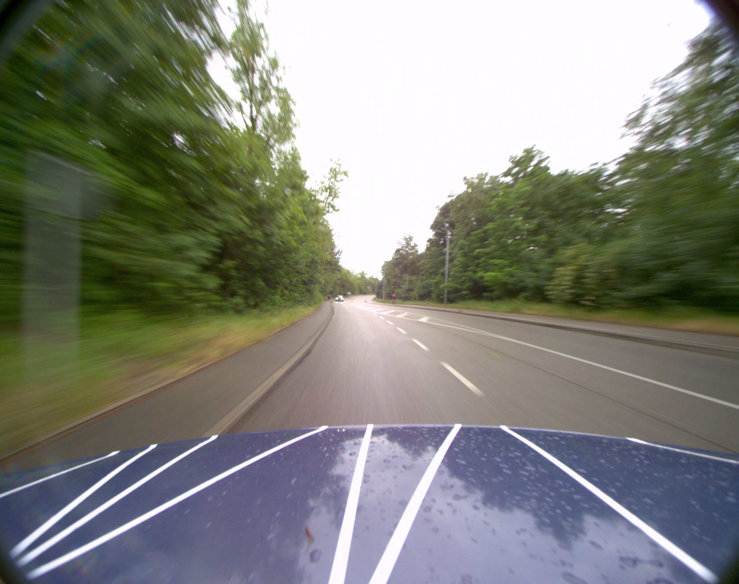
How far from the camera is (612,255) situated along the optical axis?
456 inches

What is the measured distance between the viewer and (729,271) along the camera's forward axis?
332 inches

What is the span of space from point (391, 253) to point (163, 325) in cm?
6735

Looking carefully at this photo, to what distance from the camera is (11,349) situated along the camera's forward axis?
397 centimetres

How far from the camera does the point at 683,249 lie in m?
9.30

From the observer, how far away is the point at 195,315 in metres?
7.41

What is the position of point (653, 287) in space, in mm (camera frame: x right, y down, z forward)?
(11430, -283, 10489)

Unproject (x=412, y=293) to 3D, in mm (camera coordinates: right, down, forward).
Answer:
(7371, -236, 45532)

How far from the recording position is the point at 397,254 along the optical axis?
63748 mm

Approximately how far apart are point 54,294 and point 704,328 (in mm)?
18430

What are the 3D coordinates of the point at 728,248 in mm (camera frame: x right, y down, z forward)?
(12071, -1559, 8749)

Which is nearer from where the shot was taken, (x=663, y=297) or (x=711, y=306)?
(x=711, y=306)

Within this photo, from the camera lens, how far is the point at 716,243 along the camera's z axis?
29.1 ft

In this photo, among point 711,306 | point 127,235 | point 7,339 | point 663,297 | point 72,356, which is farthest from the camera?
point 663,297

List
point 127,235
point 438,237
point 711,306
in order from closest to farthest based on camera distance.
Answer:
point 127,235 < point 711,306 < point 438,237

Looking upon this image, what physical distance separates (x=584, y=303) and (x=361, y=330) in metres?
11.3

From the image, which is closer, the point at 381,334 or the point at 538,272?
the point at 381,334

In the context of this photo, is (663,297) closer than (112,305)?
No

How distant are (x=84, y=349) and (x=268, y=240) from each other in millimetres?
5808

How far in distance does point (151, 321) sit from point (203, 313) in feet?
5.81

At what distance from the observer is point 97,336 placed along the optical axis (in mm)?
5007

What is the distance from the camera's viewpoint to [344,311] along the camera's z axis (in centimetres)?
2393

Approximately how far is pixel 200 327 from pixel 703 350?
39.0 ft
